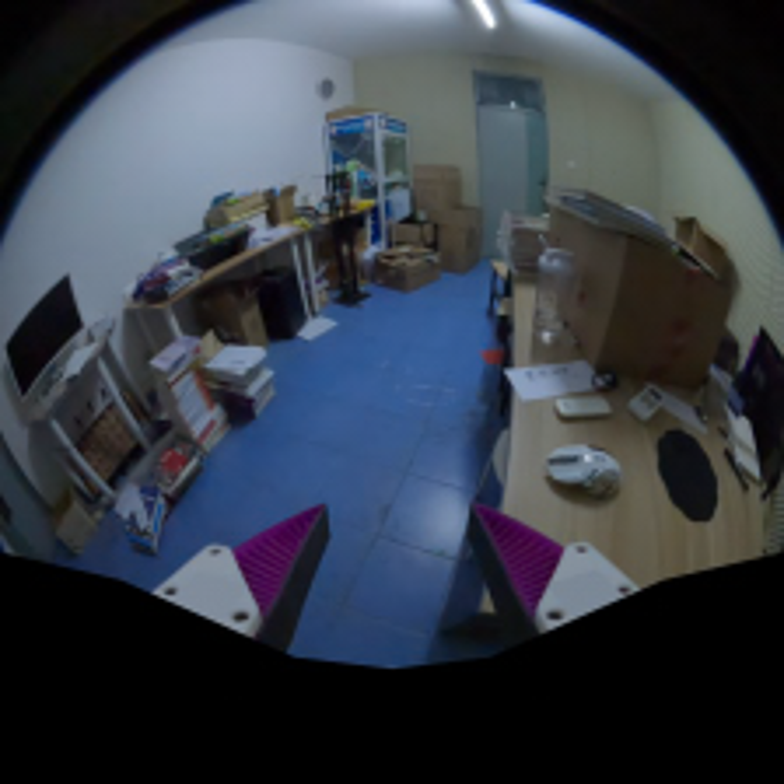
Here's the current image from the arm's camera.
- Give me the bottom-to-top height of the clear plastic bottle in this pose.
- 20.8 cm
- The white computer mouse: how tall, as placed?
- 4.0 cm
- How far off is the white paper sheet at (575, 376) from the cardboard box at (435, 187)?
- 297.8 cm
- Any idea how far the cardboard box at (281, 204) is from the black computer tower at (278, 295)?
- 78.8 cm
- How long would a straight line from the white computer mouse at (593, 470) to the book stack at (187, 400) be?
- 150.1 cm
